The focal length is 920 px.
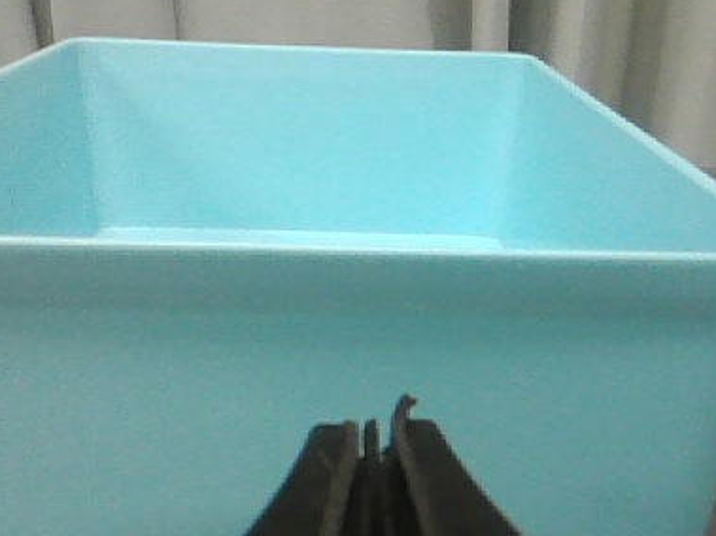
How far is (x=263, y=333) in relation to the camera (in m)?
0.20

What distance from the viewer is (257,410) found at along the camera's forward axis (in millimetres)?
205

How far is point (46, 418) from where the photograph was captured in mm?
205

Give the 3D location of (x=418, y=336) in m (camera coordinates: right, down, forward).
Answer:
(0.013, 0.015, 0.198)

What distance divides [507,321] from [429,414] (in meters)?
0.03

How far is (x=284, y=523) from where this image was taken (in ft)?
0.30

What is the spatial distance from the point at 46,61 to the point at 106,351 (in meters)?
0.27

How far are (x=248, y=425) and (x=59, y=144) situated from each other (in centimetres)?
27.6

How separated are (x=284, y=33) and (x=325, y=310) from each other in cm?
49.7

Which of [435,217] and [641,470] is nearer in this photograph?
[641,470]

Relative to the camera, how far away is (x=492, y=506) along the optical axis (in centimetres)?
9.5

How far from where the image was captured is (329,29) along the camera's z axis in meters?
0.66

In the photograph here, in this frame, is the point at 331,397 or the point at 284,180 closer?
the point at 331,397

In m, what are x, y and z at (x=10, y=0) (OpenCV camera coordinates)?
(-0.233, -0.179, 0.628)

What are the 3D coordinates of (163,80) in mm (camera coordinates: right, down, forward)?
(-100, -97, 481)

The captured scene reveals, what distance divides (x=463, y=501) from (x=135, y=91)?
42.2 cm

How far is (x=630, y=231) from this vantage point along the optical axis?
0.30m

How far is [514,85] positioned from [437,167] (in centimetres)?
5.9

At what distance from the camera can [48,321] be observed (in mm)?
195

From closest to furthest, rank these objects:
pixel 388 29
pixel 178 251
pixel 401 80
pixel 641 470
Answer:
1. pixel 178 251
2. pixel 641 470
3. pixel 401 80
4. pixel 388 29

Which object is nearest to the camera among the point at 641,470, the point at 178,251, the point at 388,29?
the point at 178,251

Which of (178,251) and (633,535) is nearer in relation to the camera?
(178,251)

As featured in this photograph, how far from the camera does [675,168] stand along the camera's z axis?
10.33 inches
